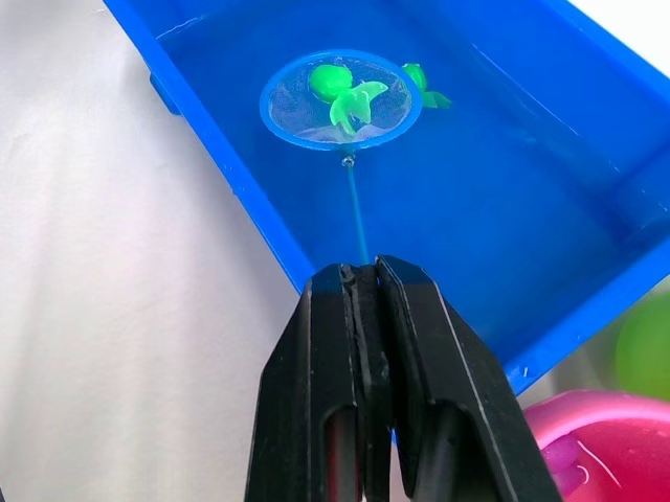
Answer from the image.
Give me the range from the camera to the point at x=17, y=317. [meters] It's roughly 0.218 m from the lens.
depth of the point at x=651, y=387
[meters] 0.169 m from the camera.
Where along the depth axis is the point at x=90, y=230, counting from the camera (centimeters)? Estimated at 23.8 cm.
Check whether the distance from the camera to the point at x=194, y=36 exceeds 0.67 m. No
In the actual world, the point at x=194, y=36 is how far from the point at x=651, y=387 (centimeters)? Roughly 32.3 cm.
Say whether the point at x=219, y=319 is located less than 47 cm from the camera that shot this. Yes
